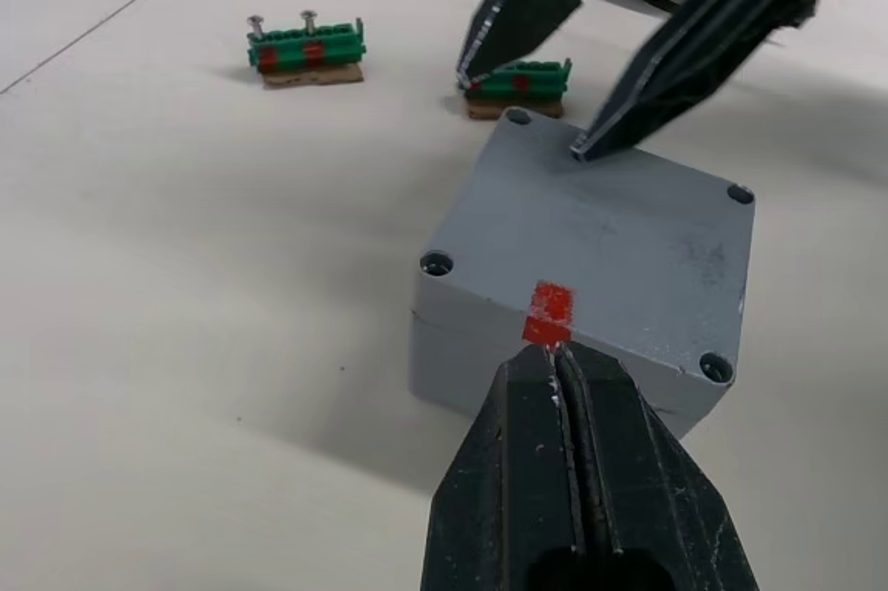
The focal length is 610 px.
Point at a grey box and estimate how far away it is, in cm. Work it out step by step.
Pixel: (640, 235)
Opposite edges: (422, 253), (743, 293)
Apparent size = √((743 − 422)² + (293 − 253)²) = 323 px
Physical size ≈ 8.1 cm
Distance = focal length × physical size / apparent size = 610 × 8.1 / 323 = 15.3 cm
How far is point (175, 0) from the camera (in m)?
0.28
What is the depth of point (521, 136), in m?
0.17
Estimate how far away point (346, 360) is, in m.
0.18
